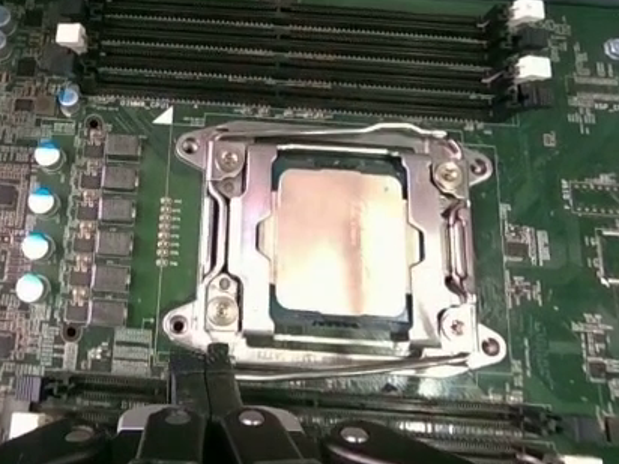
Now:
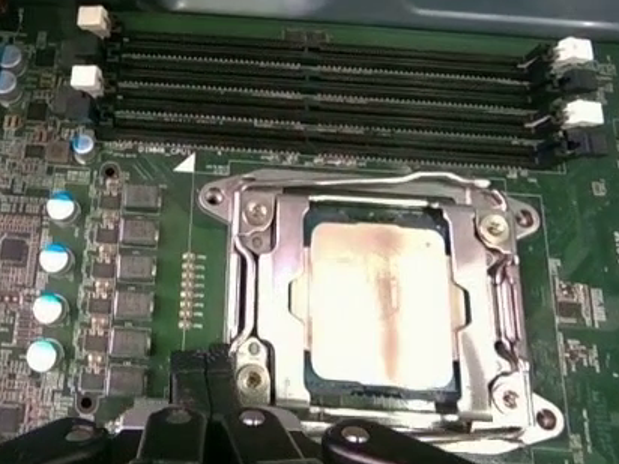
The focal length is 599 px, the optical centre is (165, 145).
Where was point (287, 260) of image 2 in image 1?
[256, 203]
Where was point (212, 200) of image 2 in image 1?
[188, 149]
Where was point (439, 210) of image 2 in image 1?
[398, 159]
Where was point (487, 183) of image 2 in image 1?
[444, 134]
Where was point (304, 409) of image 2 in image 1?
[268, 336]
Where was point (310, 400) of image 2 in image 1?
[274, 329]
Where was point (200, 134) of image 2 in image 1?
[178, 88]
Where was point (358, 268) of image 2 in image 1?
[321, 210]
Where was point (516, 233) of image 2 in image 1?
[469, 179]
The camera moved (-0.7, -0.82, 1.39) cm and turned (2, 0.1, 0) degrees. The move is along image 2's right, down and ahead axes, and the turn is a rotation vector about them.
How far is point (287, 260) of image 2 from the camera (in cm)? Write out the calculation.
Match in image 1: (256, 203)
Lens distortion: small
With the camera's turn undone = (256, 203) rotated by (-2, -0.1, 0) degrees = (255, 224)
Parallax in y = 224 - 260 = -36 px
Pixels from centre = 224 - 145 = 79 px
Depth = (focal length × move down - pixels from centre × move ahead) / parallax = (599 × (-0.82) - 79 × 1.39) / (-36) = (-491.18 - 109.81) / (-36) = -600.99 / (-36) = 16.7 cm
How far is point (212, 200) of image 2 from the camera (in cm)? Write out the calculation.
Match in image 1: (188, 149)
Lens distortion: small
With the camera's turn undone = (188, 149) rotated by (-2, -0.1, 0) degrees = (187, 170)
Parallax in y = 170 - 200 = -30 px
Pixels from centre = 170 - 145 = 25 px
Depth = (focal length × move down - pixels from centre × move ahead) / parallax = (599 × (-0.82) - 25 × 1.39) / (-30) = (-491.18 - 34.75) / (-30) = -525.93 / (-30) = 17.5 cm
